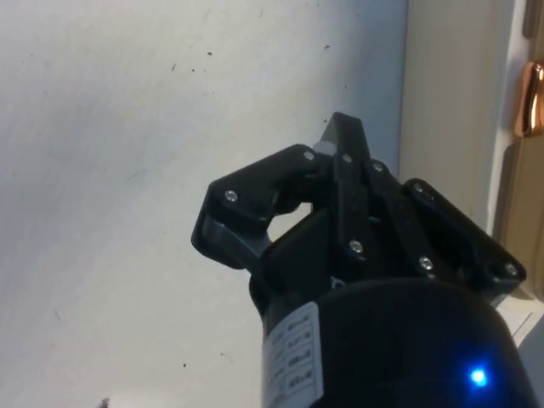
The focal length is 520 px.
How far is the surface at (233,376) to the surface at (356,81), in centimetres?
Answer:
29.1 cm
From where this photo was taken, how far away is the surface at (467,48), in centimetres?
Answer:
32.8 cm
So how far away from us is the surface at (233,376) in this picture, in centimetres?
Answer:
49.3 cm
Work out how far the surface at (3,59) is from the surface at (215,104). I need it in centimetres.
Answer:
13.8 cm
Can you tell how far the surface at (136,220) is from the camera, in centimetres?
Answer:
39.6 cm
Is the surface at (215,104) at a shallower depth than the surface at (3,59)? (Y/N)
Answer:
N
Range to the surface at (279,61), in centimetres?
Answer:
38.4 cm
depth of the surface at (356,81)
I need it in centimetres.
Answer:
41.1 cm
